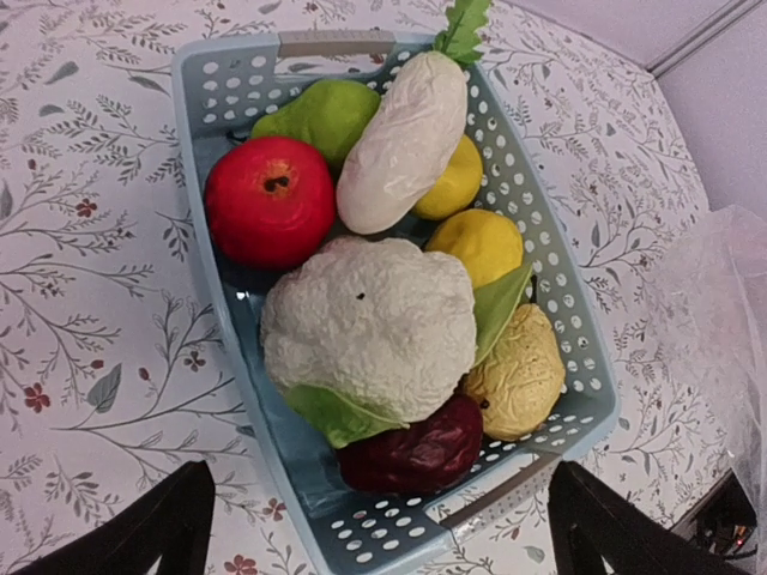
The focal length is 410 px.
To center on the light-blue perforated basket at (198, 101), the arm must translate left.
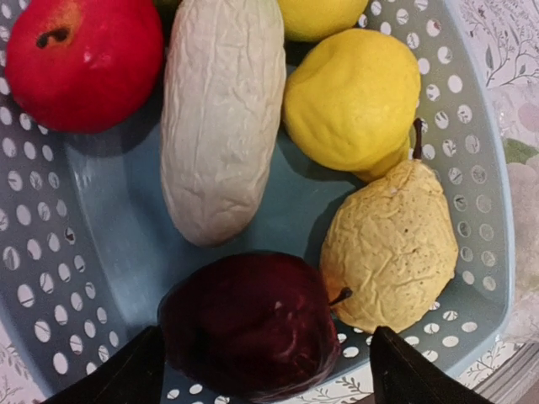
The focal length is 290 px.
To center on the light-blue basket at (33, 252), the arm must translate left.
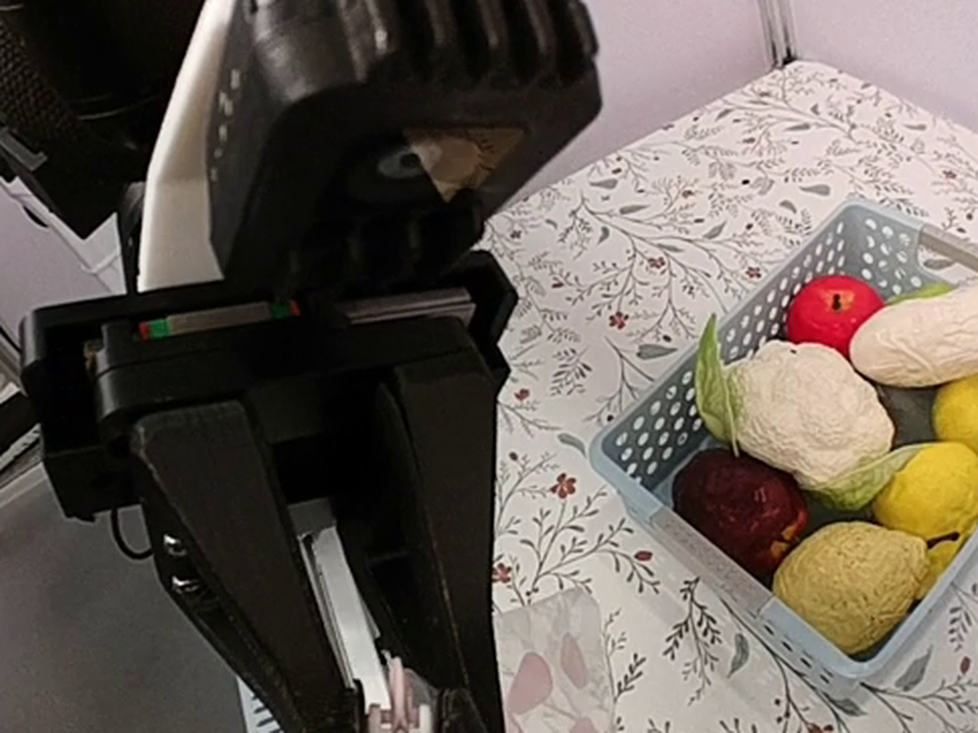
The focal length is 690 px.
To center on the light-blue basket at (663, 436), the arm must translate right.
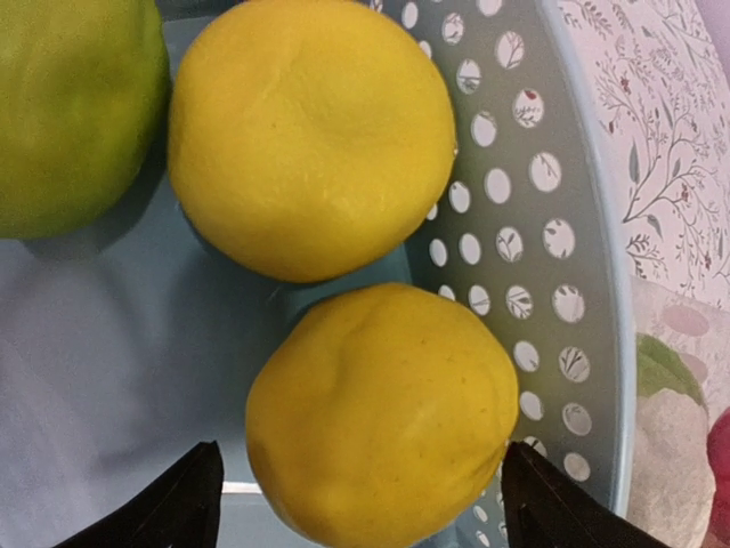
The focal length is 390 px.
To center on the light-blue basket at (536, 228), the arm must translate right.
